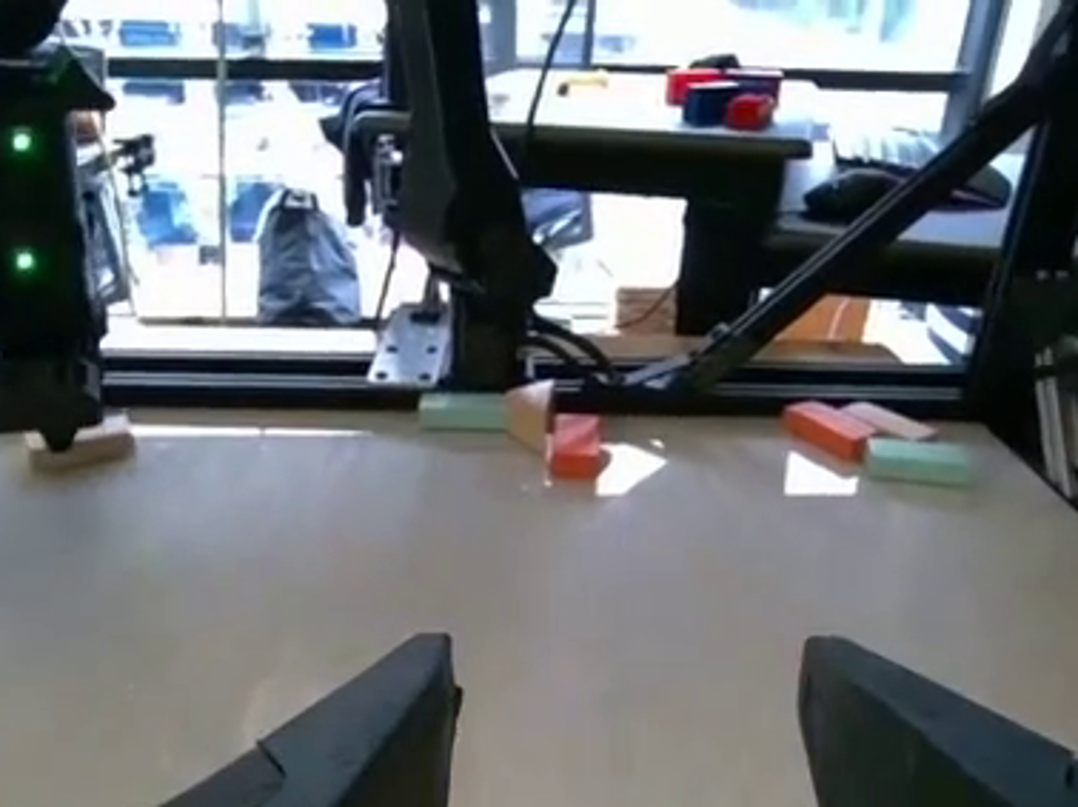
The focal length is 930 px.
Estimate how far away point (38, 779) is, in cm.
34.6
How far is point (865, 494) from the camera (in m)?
0.557
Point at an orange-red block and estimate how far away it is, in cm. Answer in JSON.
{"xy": [837, 432], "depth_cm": 59.5}
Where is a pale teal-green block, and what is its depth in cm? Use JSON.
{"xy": [899, 460], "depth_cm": 56.7}
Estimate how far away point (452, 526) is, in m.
0.516
